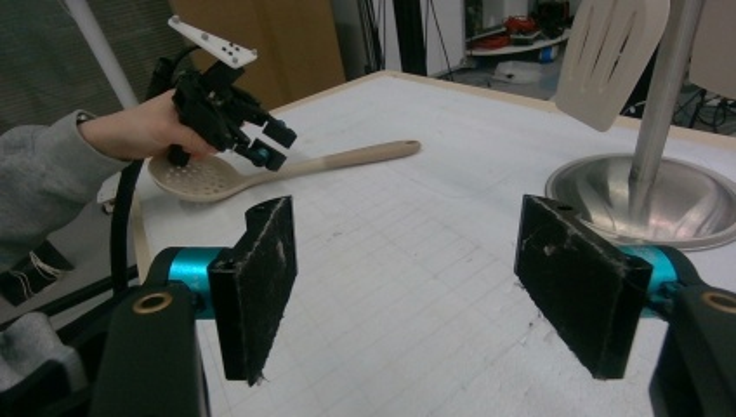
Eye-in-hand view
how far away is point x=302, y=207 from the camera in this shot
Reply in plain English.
Approximately 0.413m.
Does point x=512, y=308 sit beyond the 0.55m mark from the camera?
No
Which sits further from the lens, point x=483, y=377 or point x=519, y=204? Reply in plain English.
Point x=519, y=204 is deeper.
